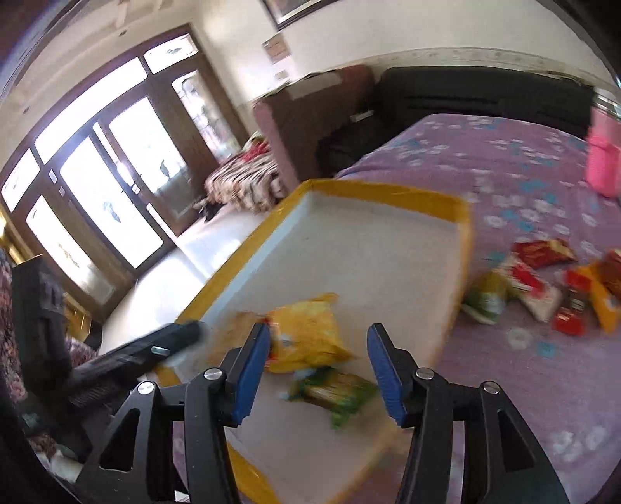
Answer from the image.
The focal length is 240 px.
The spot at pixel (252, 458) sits 5.7 inches from the camera.
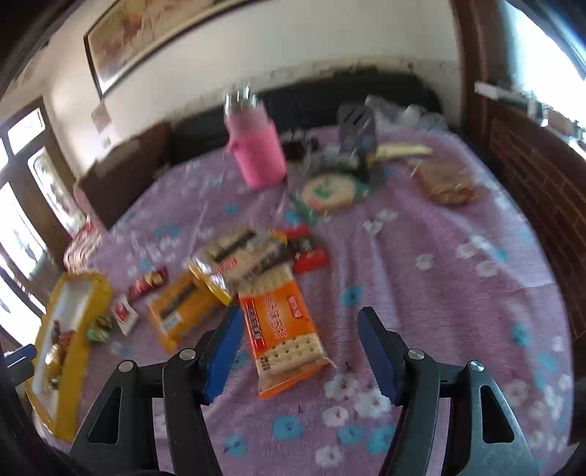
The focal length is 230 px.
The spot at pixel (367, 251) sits 9.3 inches from the camera.
